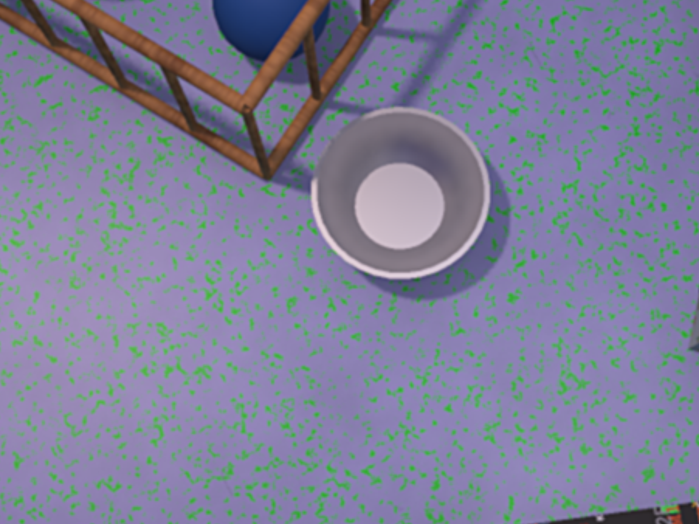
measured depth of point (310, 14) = 56.2 cm
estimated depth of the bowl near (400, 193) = 65.3 cm
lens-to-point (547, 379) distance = 63.0 cm
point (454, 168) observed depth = 64.6 cm
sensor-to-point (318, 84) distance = 64.1 cm
